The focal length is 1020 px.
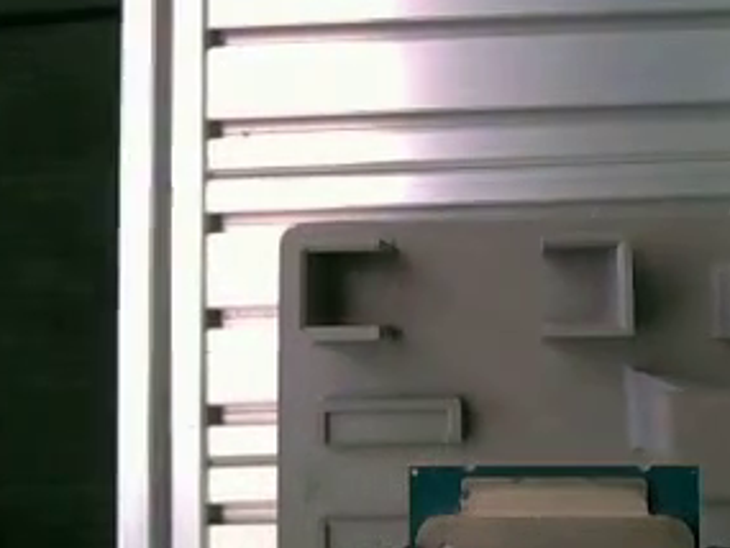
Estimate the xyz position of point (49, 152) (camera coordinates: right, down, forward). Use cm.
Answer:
(-39.7, -15.7, 134.2)

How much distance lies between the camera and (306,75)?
1.428 feet

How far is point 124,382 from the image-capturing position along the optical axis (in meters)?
0.44

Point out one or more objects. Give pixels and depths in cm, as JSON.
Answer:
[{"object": "grey fixture", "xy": [526, 341], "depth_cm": 41.0}]

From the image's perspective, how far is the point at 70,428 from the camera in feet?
4.32

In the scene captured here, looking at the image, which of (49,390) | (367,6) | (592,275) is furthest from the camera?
(49,390)

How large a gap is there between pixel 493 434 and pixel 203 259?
0.463 feet

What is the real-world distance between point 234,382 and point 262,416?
0.02 metres

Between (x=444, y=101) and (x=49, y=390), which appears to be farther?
(x=49, y=390)

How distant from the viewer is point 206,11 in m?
0.45

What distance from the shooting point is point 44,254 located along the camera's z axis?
133.5cm

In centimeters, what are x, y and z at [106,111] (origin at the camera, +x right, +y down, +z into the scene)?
(-32.6, -20.9, 133.2)

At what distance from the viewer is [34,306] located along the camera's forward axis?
4.375 ft

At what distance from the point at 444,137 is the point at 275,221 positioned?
80 mm

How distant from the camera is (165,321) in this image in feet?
1.46

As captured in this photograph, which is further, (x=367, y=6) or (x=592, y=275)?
(x=367, y=6)

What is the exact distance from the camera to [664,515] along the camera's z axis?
0.493ft

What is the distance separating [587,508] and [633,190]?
0.912ft
